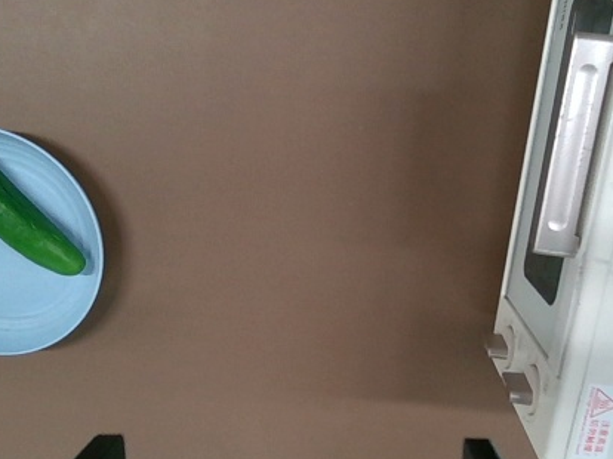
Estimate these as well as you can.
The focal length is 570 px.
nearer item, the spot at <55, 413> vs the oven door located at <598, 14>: The oven door located at <598, 14>.
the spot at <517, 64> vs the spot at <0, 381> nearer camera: The spot at <517, 64>.
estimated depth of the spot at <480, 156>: 52.7 cm.
